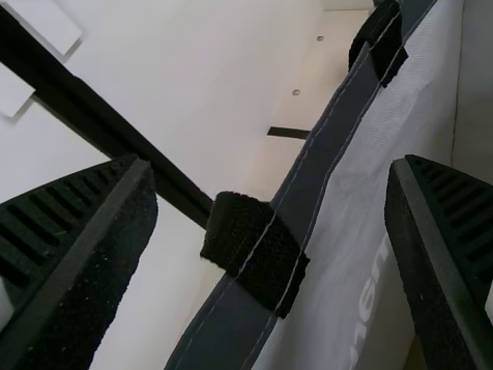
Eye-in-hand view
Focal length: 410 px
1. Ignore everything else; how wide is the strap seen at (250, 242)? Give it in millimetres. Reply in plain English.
Around 27 millimeters across.
